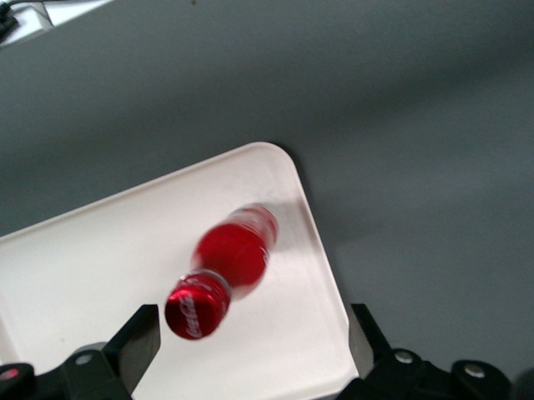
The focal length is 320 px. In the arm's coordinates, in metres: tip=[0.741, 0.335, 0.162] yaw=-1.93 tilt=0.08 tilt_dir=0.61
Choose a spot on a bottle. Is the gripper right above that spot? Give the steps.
Bottle: pixel (234, 255)
Going straight down, the gripper lands at: (262, 272)
Offset right in the image: about -0.015 m
Offset up in the image: about 0.016 m
Image right, in the arm's axes = (cos(yaw), sin(yaw)) = (cos(-1.93), sin(-1.93)) = (-0.352, -0.936)
Image up, in the arm's axes = (-sin(yaw), cos(yaw)) = (0.936, -0.352)
Move = offset right * image right + offset up * image up = -0.015 * (-0.352, -0.936) + 0.016 * (0.936, -0.352) = (0.020, 0.008) m
Goal = tip + move = (0.741, 0.335) + (0.020, 0.008) = (0.761, 0.343) m
Length of the move = sqrt(0.020^2 + 0.008^2) = 0.022 m
Lined up (within 0.02 m)? 0.022 >= 0.02, so no
